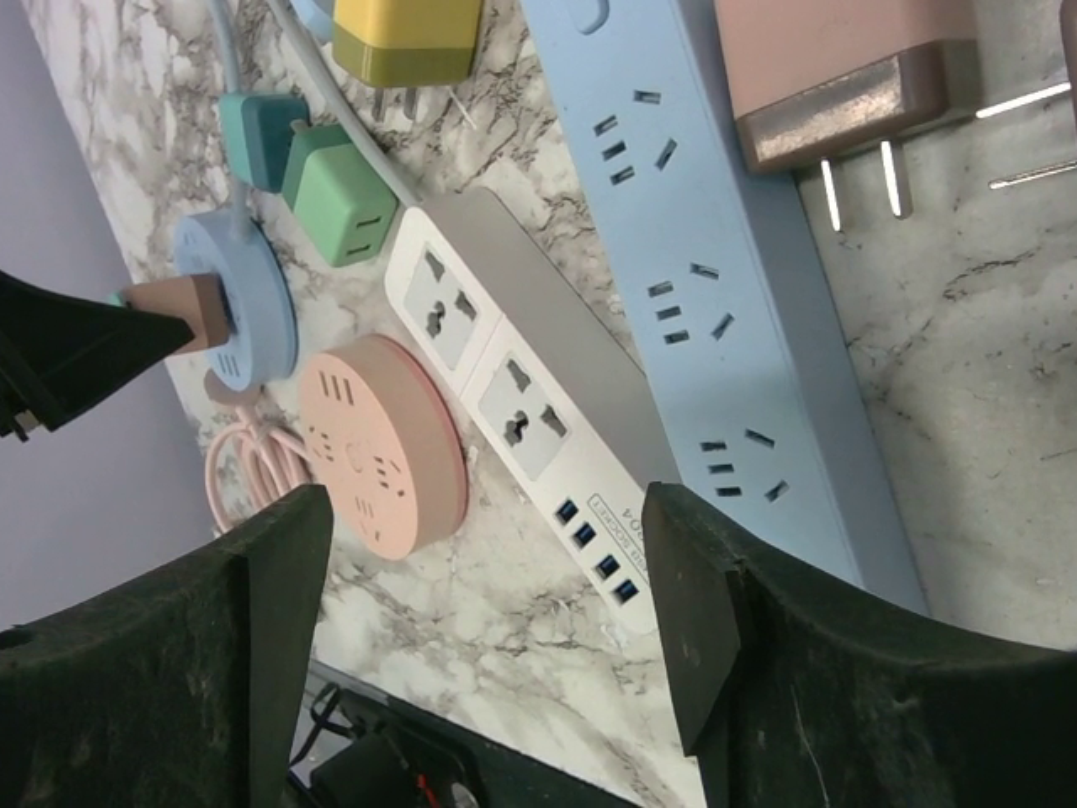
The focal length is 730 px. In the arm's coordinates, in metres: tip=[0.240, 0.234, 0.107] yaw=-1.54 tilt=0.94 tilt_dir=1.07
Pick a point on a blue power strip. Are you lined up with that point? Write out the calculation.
Blue power strip: at (702, 226)
Going straight down, the gripper lands at: (689, 406)
Error right in the image ≈ -0.001 m
Error up in the image ≈ 0.046 m
Image right, in the arm's axes = (cos(yaw), sin(yaw)) = (cos(-1.54), sin(-1.54)) = (0.031, -1.000)
Image up, in the arm's axes = (-sin(yaw), cos(yaw)) = (1.000, 0.031)
Move = error right · image right + error up · image up = -0.001 · (0.031, -1.000) + 0.046 · (1.000, 0.031) = (0.046, 0.002) m
New position = tip + move = (0.240, 0.234) + (0.046, 0.002) = (0.286, 0.236) m
Length of the move = √(0.046² + 0.002²) = 0.046 m
Lined up (within 0.02 m)? 0.046 ≥ 0.02, so no
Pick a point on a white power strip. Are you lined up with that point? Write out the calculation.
White power strip: at (544, 377)
Going straight down, the gripper lands at: (689, 406)
Error right in the image ≈ -0.051 m
Error up in the image ≈ -0.008 m (measured parallel to the ground, though from here the point appears above the landing spot)
Image right, in the arm's axes = (cos(yaw), sin(yaw)) = (cos(-1.54), sin(-1.54)) = (0.031, -1.000)
Image up, in the arm's axes = (-sin(yaw), cos(yaw)) = (1.000, 0.031)
Move = error right · image right + error up · image up = -0.051 · (0.031, -1.000) + (-0.008) · (1.000, 0.031) = (-0.010, 0.051) m
New position = tip + move = (0.240, 0.234) + (-0.010, 0.051) = (0.230, 0.285) m
Length of the move = √((-0.010)² + 0.051²) = 0.052 m
Lined up (within 0.02 m)? 0.052 ≥ 0.02, so no
